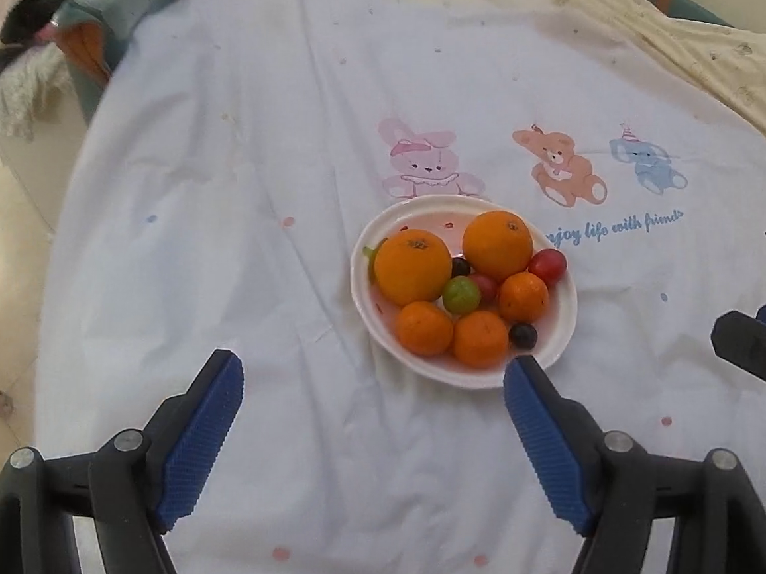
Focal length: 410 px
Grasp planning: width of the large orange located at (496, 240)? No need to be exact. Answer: 6 cm
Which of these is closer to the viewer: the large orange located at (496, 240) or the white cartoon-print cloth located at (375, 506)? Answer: the white cartoon-print cloth
